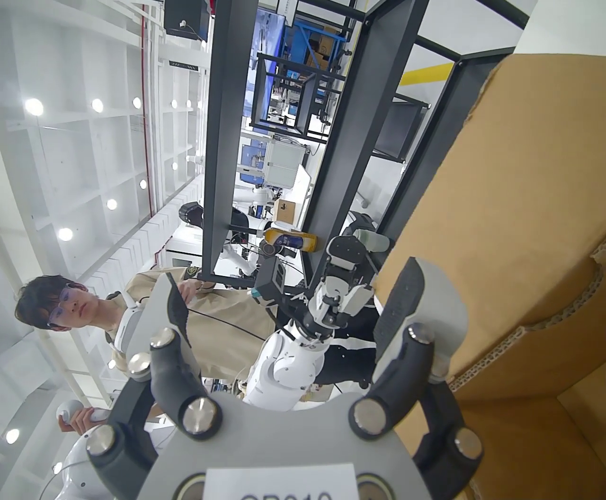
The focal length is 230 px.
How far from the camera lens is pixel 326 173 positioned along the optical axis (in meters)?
0.789

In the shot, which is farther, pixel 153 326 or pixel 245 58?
pixel 245 58

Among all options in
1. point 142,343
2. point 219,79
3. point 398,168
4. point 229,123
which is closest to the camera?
point 142,343

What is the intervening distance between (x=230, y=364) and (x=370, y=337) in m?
0.551

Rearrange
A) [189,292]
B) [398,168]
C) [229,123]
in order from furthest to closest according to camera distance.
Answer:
[398,168]
[189,292]
[229,123]

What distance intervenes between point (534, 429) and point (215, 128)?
0.612 meters

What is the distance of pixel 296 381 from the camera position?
15.92 inches

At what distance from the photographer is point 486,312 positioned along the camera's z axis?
0.147 meters

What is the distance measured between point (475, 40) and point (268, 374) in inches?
69.59

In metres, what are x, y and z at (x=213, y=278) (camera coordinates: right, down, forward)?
(-0.240, 0.081, 0.667)

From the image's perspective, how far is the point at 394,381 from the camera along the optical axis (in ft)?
0.217

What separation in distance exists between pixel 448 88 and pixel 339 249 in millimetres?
814

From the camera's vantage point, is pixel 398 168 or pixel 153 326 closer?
pixel 153 326

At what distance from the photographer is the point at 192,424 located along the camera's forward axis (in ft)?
0.182

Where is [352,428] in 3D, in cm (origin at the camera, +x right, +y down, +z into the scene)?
(1.4, 4.5, 5.7)

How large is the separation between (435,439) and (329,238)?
582mm

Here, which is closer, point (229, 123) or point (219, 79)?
point (219, 79)

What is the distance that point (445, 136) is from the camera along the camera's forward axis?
28.97 inches

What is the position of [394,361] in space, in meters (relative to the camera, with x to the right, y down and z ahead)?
(0.031, 0.035, 0.072)

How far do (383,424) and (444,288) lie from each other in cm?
5.1

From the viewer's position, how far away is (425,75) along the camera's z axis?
1.451 metres

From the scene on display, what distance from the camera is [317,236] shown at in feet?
2.514

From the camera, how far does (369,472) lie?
52 mm
